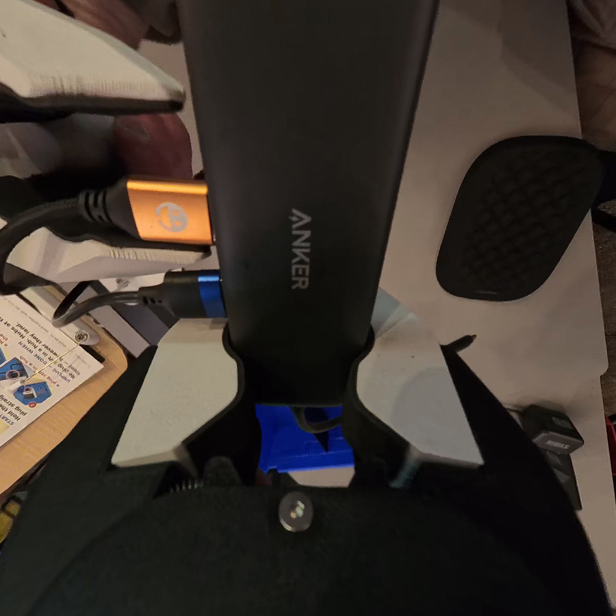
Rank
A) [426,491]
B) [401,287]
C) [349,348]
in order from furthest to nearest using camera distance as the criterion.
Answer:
[401,287] → [349,348] → [426,491]

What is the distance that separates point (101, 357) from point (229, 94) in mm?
385

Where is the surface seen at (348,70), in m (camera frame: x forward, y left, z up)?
(0.049, -0.007, 0.040)

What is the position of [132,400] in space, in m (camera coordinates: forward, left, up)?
(0.071, 0.044, -0.023)

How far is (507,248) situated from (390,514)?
0.381 meters

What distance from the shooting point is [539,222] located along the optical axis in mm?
324

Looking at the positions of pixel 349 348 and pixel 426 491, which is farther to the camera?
pixel 349 348

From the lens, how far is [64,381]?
0.324m

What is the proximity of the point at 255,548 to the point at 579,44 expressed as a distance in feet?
1.508

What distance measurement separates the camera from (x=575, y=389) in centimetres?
52.2

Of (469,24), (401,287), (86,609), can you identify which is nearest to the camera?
(86,609)

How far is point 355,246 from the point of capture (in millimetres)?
68

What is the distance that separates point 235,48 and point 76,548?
0.086 m

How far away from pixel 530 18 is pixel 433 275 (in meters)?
0.249

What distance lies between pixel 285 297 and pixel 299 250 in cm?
1.4

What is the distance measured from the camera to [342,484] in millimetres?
849

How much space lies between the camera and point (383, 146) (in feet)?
0.184

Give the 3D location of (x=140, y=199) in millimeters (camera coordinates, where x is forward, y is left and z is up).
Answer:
(64, 38, 24)

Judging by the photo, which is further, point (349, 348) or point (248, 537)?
point (349, 348)

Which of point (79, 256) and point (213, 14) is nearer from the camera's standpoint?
point (213, 14)

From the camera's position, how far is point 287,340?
0.083 m

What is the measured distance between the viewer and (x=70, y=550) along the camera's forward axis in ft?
0.151

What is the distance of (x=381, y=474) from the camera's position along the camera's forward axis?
0.057 metres
